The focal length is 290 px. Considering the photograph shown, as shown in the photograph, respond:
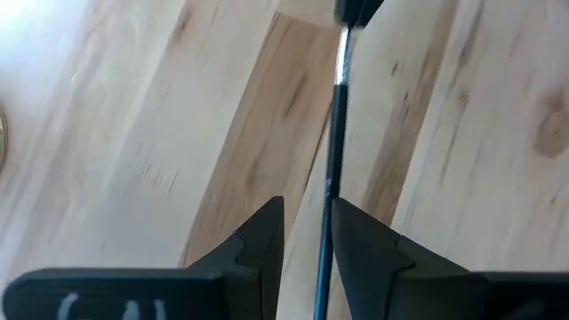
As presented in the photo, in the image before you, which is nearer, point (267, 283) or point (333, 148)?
point (267, 283)

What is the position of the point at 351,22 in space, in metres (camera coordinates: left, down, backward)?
(-0.025, -0.053, -0.109)

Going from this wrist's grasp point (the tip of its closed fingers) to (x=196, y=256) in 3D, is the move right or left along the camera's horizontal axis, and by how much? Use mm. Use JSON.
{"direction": "left", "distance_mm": 51}

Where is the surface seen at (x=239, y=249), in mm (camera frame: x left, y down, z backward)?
(11, 19, -65)

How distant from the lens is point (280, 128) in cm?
13.9

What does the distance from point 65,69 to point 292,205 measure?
128 mm

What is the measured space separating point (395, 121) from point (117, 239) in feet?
0.468

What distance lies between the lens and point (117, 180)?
134 millimetres

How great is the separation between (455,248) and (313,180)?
0.248 ft

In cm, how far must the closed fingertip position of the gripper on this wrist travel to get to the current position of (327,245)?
2.6

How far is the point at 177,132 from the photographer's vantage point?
137 mm

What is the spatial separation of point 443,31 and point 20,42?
0.210 metres

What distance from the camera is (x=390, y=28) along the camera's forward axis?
0.477ft

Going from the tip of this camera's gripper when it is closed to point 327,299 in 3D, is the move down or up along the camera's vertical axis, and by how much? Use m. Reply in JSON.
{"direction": "down", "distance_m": 0.041}

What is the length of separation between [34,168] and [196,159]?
0.247 feet

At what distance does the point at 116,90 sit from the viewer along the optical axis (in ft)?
0.452

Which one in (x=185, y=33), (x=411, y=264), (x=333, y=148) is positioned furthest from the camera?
(x=185, y=33)

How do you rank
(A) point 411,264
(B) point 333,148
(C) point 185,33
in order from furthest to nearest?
(C) point 185,33
(B) point 333,148
(A) point 411,264

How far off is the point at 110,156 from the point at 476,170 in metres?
0.177

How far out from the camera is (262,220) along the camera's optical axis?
83 mm

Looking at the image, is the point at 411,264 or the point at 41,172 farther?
the point at 41,172

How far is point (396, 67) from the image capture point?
0.144m

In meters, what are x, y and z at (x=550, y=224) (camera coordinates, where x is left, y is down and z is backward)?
(-0.129, 0.030, -0.139)

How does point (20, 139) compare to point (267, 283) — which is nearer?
point (267, 283)

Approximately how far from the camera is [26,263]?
12.9 cm

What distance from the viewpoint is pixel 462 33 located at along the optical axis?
0.146 metres

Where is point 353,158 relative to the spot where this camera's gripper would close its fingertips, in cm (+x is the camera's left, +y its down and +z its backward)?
(-2.2, -2.1, -2.9)
